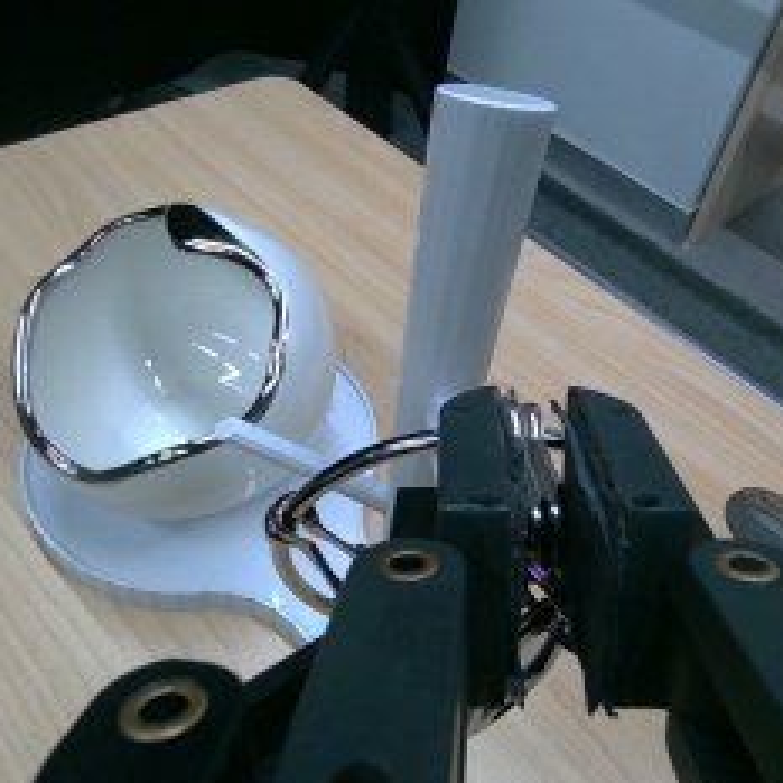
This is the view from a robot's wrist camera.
What's the bowl's width? Reply in plain English.
Answer:
From the image, the width of the bowl is estimated at 13.0 cm.
Give me the range from the camera to the bowl. Reply in plain English.
Answer:
The bowl is at a depth of 35.5 cm.
